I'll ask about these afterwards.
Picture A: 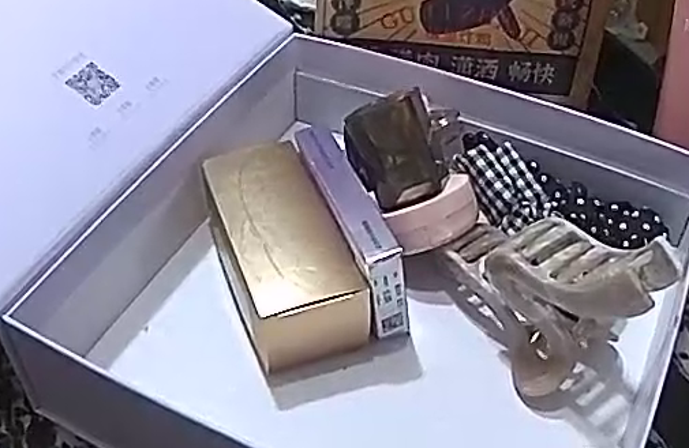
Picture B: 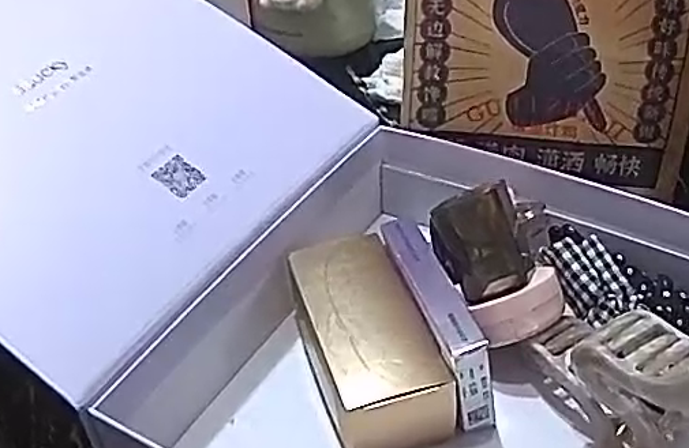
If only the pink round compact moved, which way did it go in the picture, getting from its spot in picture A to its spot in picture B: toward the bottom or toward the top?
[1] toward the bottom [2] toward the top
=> [1] toward the bottom
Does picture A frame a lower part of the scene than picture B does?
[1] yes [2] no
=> [1] yes
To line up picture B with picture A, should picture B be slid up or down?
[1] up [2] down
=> [1] up
